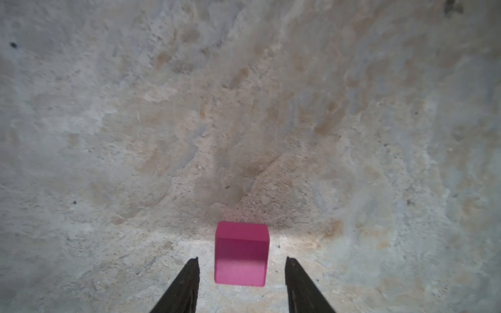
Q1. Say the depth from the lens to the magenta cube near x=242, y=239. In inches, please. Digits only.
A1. 3.7

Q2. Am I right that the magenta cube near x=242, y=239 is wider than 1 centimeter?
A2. Yes.

